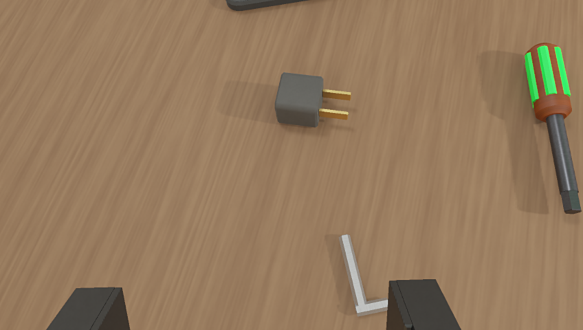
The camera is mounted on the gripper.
forward fingertip travel left to the screwdriver at (553, 113): 5.5 inches
the plug at (305, 100) lateral displacement from the fingertips: 0.7 inches right
gripper-frame up/down to the screwdriver at (553, 113): 0.5 inches up
